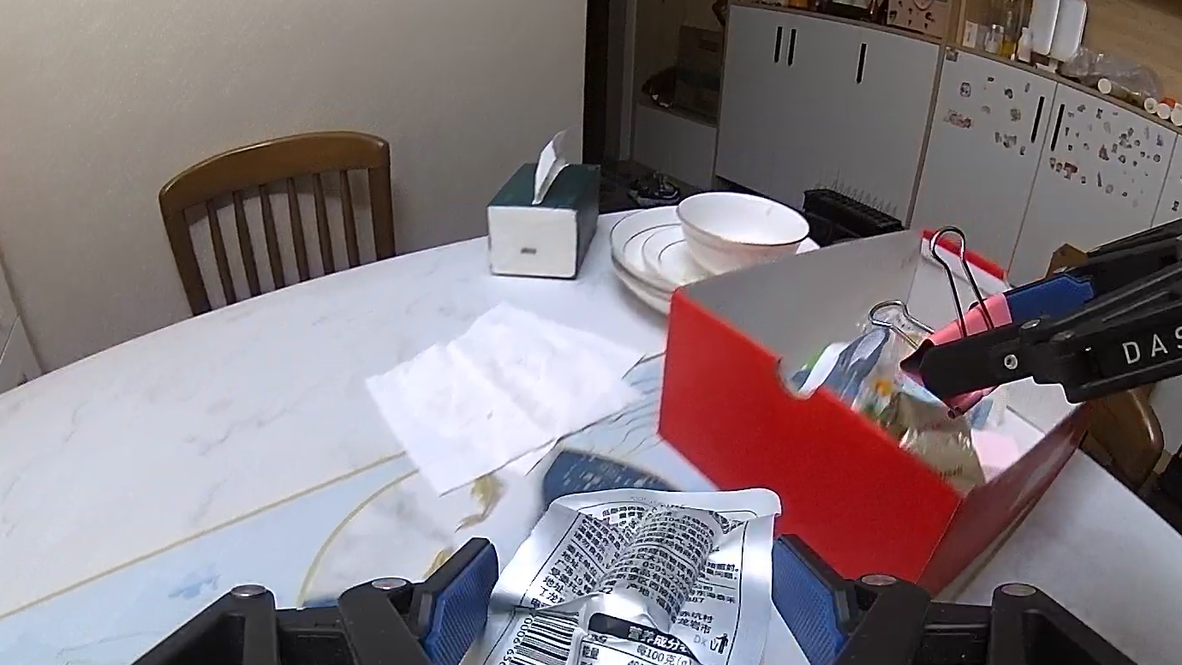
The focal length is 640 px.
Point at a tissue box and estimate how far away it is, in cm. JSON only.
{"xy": [543, 223], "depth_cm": 57.9}
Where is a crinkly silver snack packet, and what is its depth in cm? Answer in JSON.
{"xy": [631, 622], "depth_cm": 12.9}
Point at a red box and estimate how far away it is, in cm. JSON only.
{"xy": [802, 450], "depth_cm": 32.3}
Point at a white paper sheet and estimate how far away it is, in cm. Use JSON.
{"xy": [504, 390], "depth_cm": 46.2}
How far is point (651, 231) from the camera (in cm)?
60.5
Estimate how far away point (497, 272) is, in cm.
61.6
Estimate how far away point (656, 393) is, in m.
0.477
